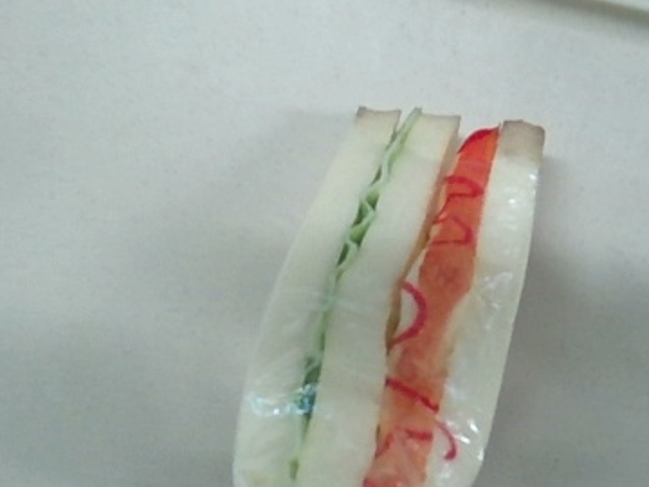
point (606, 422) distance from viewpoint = 21 cm
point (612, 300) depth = 21 cm
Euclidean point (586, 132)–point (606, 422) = 9 cm
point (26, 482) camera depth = 25 cm
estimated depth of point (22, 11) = 22 cm
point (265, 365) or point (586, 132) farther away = point (586, 132)
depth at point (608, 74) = 20 cm
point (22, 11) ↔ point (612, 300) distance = 19 cm
